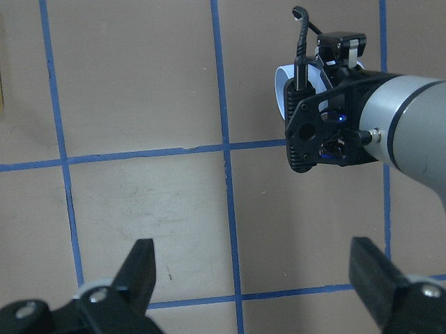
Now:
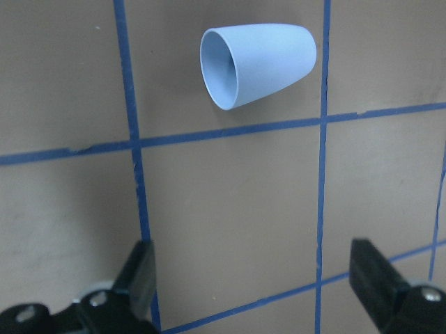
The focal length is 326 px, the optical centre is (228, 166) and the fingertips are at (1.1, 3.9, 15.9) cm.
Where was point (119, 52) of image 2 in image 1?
[217, 84]
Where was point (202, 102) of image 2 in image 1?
[276, 119]
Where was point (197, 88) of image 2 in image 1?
[272, 108]
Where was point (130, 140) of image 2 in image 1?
[223, 144]
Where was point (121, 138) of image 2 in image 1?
[217, 143]
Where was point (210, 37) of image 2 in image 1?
[279, 72]
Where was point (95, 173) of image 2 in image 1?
[198, 166]
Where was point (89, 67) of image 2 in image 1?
[198, 94]
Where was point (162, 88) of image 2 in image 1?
[247, 108]
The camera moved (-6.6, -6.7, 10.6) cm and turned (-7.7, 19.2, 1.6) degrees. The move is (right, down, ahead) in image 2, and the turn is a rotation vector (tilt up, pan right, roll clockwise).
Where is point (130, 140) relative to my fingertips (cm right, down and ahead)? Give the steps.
In image 1: (223, 144)
Lens distortion: small
Corrected for the turn = (223, 144) rotated by (7.7, -19.2, -1.6) degrees = (106, 98)
Disparity in y = 98 - 140 = -42 px
Pixels from centre = 98 - 166 = -68 px
Depth = (focal length * move down - pixels from centre * move ahead) / disparity = (326 * (-6.7) - (-68) * 10.6) / (-42) = (-2184.2 - (-720.8)) / (-42) = -1463.4 / (-42) = 34.8 cm
Right of the camera = (x - centre x) * depth / focal length = (130 - 228) * 34.8 / 326 = -10.5 cm
Down from the camera = (y - centre y) * depth / focal length = (140 - 166) * 34.8 / 326 = -2.8 cm
Offset = (right, down, depth) - fingertips = (-10.5, -2.8, 34.8) - (1.1, 3.9, 15.9) = (-11.6, -6.7, 18.9) cm
Is that point where the fingertips would close? no
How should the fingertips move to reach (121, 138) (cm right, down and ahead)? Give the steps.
In image 1: (217, 143)
Lens distortion: small
Corrected for the turn = (217, 143) rotated by (7.7, -19.2, -1.6) degrees = (99, 96)
Disparity in y = 96 - 138 = -42 px
Pixels from centre = 96 - 166 = -70 px
Depth = (focal length * move down - pixels from centre * move ahead) / disparity = (326 * (-6.7) - (-70) * 10.6) / (-42) = (-2184.2 - (-742)) / (-42) = -1442.2 / (-42) = 34.3 cm
Right of the camera = (x - centre x) * depth / focal length = (121 - 228) * 34.3 / 326 = -11.3 cm
Down from the camera = (y - centre y) * depth / focal length = (138 - 166) * 34.3 / 326 = -2.9 cm
Offset = (right, down, depth) - fingertips = (-11.3, -2.9, 34.3) - (1.1, 3.9, 15.9) = (-12.4, -6.8, 18.4) cm
Is that point where the fingertips would close? no
